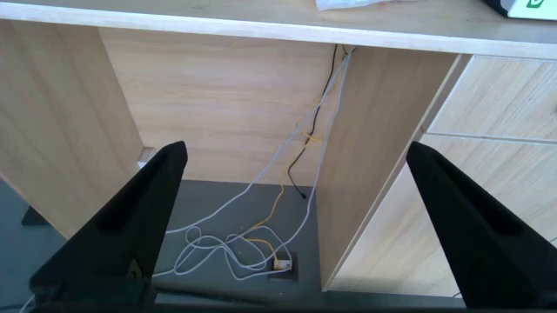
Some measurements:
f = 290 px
**Question:** Give me the range from the camera to the point at (190, 133). In centimeters, please.
**Answer:** roughly 114.7 centimetres

**Question:** What's the distance from my viewpoint to the point at (69, 156) in centimeters?
**Answer:** roughly 77.9 centimetres

**Question:** Tell me which of the point at (265, 210) and the point at (521, 99) is more distant from the lens.
**Answer:** the point at (265, 210)

**Question:** What's the distance to the point at (280, 148) from the camera position in centimeters?
**Answer:** roughly 118.0 centimetres

**Question:** Would the point at (513, 171) be more than 100 centimetres from the camera in this shot? Return a boolean.
**Answer:** false

